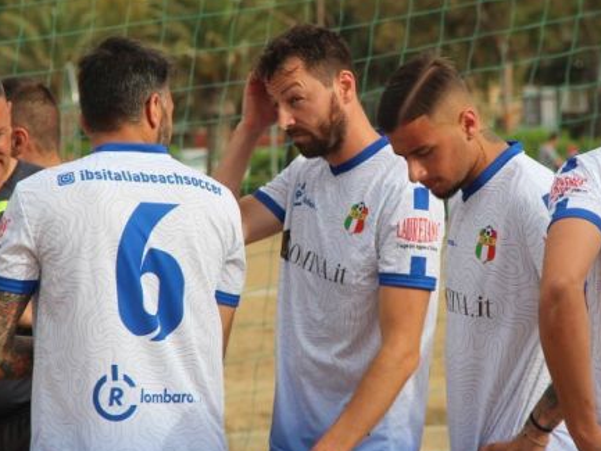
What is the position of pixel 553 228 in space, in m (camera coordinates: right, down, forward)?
(0.56, 0.01, 6.66)

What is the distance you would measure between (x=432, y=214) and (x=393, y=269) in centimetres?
26

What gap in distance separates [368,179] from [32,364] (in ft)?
4.86

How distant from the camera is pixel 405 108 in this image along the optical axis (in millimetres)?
7934

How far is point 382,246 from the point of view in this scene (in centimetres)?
825

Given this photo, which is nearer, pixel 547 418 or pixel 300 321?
pixel 547 418

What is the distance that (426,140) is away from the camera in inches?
312

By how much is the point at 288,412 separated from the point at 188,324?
5.15 feet

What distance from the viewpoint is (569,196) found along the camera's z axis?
6.66m

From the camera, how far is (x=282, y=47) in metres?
8.50

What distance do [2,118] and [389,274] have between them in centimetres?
189

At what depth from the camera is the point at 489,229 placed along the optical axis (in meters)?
7.91

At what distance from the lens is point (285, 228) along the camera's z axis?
915 cm

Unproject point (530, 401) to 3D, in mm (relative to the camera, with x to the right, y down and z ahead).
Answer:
(601, 460, 7869)

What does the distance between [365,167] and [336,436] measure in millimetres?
1150

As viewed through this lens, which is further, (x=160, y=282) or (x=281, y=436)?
(x=281, y=436)

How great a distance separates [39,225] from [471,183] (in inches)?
56.6

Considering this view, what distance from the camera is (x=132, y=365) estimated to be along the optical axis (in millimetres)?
7053

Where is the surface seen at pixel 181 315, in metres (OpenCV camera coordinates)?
(-0.28, 0.21, 7.16)

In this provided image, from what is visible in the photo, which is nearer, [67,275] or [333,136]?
[67,275]

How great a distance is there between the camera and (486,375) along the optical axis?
7863 mm
